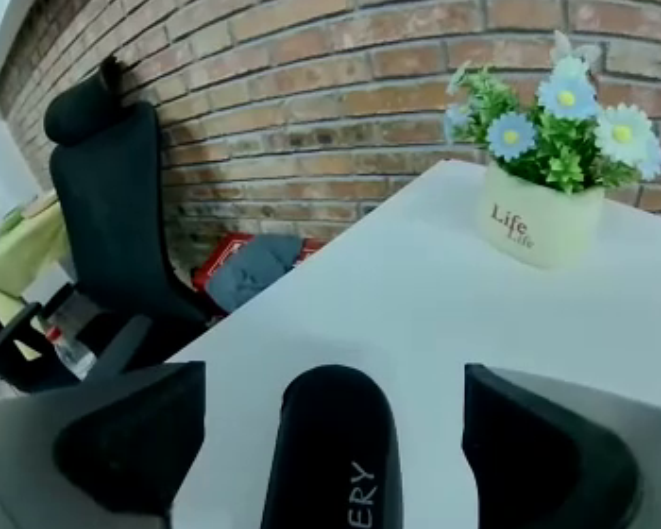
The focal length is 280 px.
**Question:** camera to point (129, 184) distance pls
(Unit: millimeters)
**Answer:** about 592 millimeters

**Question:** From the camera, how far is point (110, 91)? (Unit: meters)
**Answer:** about 0.490 meters

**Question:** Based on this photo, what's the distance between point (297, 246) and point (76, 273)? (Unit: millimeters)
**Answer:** about 785 millimeters

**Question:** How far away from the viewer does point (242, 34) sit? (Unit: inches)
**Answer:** about 16.5 inches

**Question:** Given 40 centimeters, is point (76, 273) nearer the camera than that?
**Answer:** no

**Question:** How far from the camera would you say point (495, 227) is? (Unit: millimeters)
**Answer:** about 258 millimeters

